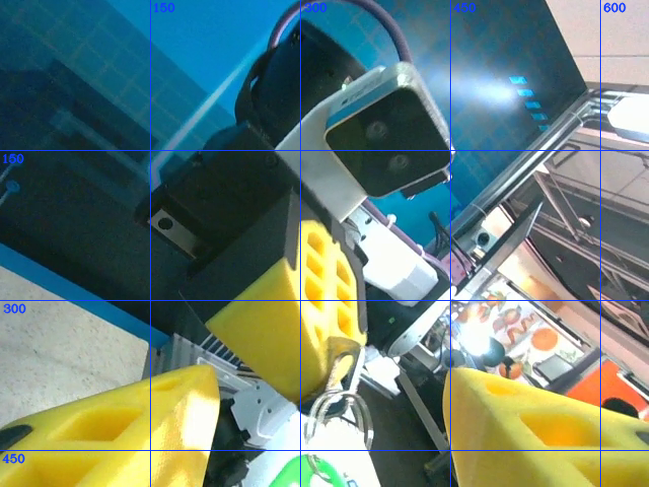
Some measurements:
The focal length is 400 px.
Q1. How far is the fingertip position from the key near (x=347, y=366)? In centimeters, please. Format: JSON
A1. {"value_cm": 3.2}

